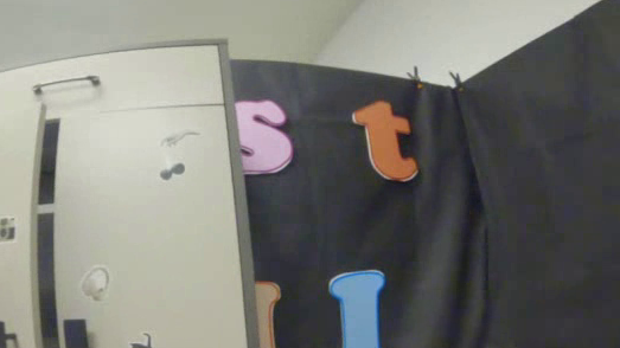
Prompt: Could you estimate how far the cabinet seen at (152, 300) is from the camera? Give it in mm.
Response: 436 millimetres.

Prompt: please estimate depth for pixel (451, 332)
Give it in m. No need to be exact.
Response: 0.93 metres.

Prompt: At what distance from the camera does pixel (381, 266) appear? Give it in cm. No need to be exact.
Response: 94 centimetres.

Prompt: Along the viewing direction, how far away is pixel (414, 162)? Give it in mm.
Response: 1105 millimetres.

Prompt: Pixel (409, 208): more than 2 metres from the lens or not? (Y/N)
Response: N.

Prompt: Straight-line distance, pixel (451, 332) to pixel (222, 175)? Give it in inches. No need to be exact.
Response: 32 inches.

